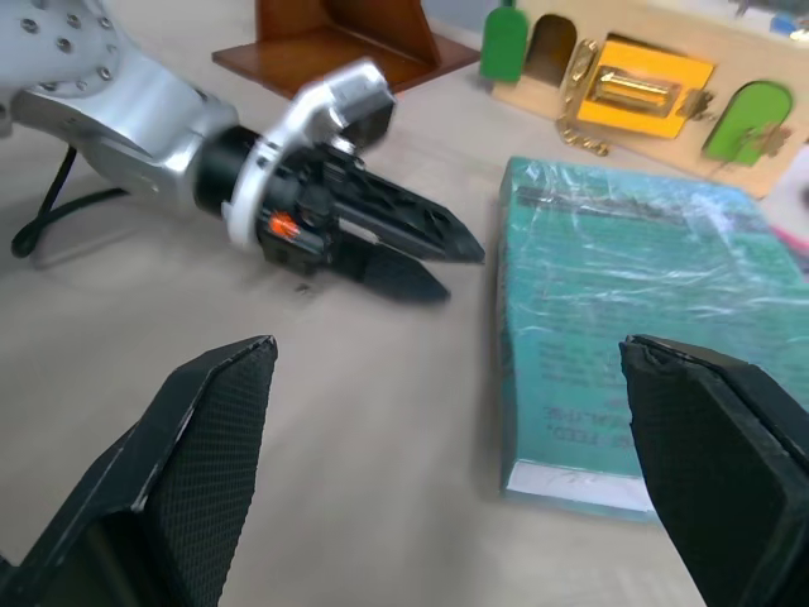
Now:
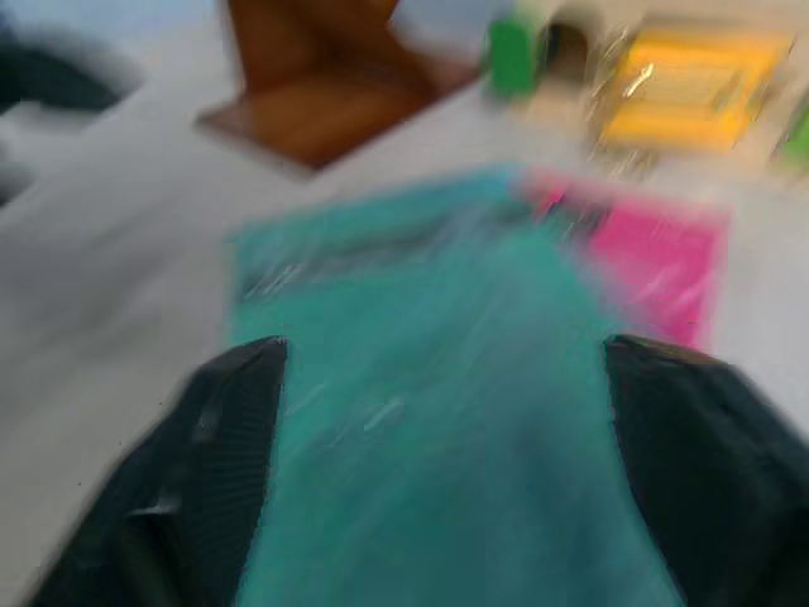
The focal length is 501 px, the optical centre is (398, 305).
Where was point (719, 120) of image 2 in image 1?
[666, 116]
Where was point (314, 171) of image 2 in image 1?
hidden
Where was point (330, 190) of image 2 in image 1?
hidden
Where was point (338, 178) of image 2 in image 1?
hidden
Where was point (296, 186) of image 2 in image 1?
hidden
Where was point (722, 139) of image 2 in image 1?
[666, 132]
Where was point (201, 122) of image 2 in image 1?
[223, 57]
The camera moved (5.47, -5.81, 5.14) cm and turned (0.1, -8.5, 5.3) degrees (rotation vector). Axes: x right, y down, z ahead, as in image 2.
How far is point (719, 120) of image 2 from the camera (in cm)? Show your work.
Same point in image 1: (666, 116)
Lens distortion: small
Corrected for the turn = (666, 116) rotated by (-0.1, 8.5, -5.3) degrees = (749, 69)
Disparity in y = 69 - 120 = -51 px
Pixels from centre = 69 - 305 = -236 px
Depth = (focal length * move down - pixels from centre * move ahead) / disparity = (501 * (-5.81) - (-236) * 5.14) / (-51) = (-2910.81 - (-1213.04)) / (-51) = -1697.77 / (-51) = 33.3 cm
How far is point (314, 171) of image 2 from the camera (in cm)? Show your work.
Same point in image 1: hidden, so can't triangulate
Depth: about 35.2 cm
